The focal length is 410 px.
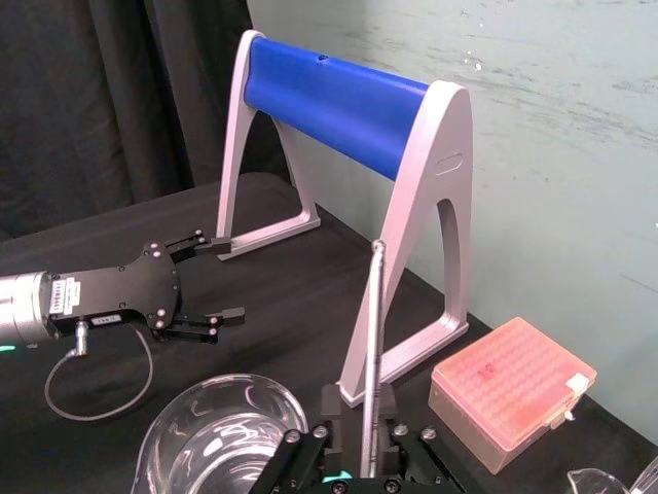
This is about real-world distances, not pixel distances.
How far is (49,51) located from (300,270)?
0.825m

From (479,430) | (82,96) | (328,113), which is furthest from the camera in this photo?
(82,96)

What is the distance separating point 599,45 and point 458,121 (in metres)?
0.384

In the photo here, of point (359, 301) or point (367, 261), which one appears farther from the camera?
point (367, 261)

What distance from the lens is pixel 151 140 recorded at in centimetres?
93.7

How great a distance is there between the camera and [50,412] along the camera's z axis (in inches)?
14.68

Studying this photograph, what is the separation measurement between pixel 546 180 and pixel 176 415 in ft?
1.972

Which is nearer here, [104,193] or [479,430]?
[479,430]

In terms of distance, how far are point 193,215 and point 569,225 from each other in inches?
23.13

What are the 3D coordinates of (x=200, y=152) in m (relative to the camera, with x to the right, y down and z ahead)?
(-0.303, -0.231, 0.926)

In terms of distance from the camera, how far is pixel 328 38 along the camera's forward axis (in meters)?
0.934

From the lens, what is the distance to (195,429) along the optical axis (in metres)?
0.264

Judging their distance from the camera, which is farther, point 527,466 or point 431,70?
point 431,70

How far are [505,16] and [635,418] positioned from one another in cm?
65.1

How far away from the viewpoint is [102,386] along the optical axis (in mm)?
393

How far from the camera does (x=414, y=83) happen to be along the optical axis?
10.99 inches

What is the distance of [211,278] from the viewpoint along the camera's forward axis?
1.737ft

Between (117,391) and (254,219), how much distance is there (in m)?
0.330

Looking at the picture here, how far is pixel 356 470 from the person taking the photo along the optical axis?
0.331m

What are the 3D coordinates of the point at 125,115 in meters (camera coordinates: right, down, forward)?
(-0.460, -0.306, 0.893)

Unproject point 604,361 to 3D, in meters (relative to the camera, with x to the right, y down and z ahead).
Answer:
(0.438, 0.175, 0.648)

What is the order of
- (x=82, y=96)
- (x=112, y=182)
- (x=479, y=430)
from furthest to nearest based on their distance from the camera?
(x=112, y=182) → (x=82, y=96) → (x=479, y=430)

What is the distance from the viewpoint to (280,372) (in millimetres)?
410
